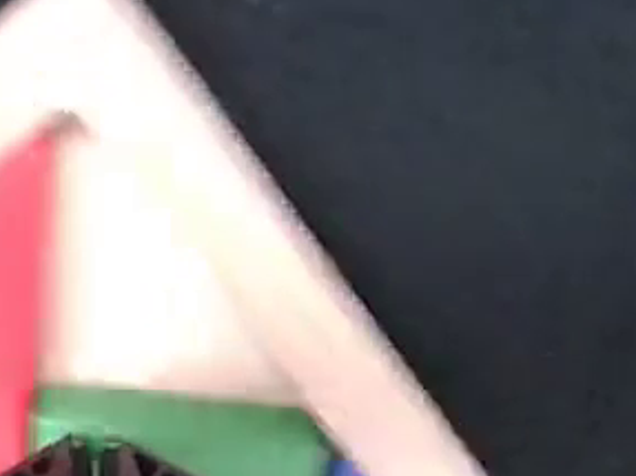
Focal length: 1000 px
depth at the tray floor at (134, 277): 12.2cm.
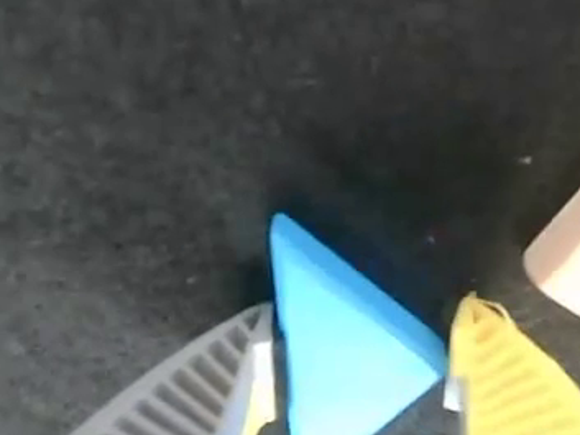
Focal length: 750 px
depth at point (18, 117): 9.3cm.
